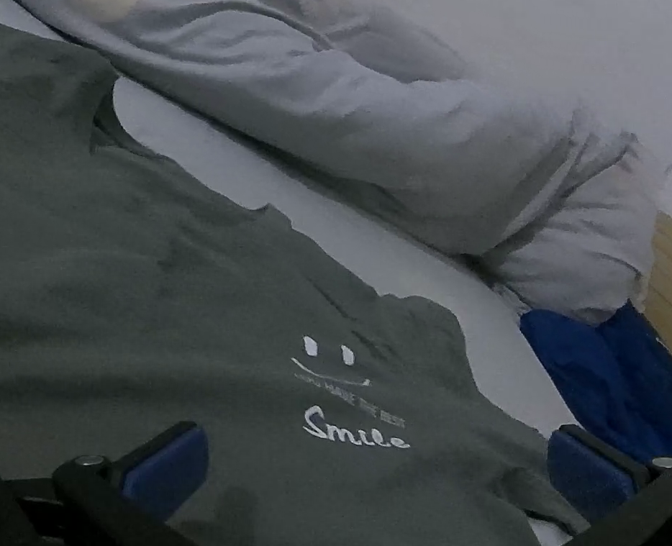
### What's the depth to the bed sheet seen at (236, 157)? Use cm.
Approximately 45.8 centimeters.

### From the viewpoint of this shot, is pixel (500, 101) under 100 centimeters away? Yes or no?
Yes.

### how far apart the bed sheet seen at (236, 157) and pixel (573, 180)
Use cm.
Approximately 50.1 centimeters.

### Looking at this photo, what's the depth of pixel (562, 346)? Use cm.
Approximately 66.9 centimeters.

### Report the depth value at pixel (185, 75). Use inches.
Approximately 17.6 inches.

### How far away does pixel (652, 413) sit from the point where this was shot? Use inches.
Approximately 22.8 inches.

